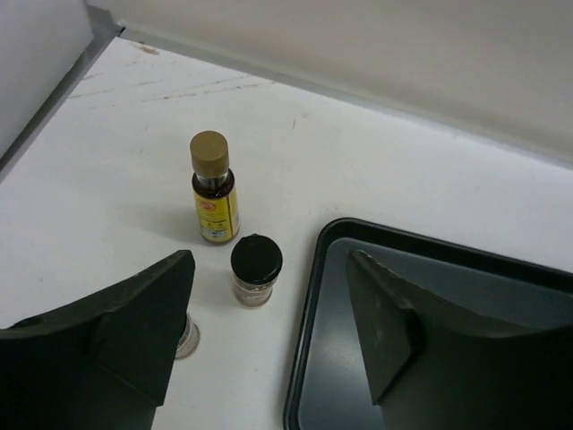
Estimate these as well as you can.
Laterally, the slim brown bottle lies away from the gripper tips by 48 millimetres left.
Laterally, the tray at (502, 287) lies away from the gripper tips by 263 millimetres right.
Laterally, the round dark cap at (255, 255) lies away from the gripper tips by 14 millimetres left.
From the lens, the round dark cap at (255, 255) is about 276 millimetres away.
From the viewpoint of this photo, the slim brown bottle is 277 millimetres away.
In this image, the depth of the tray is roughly 400 millimetres.
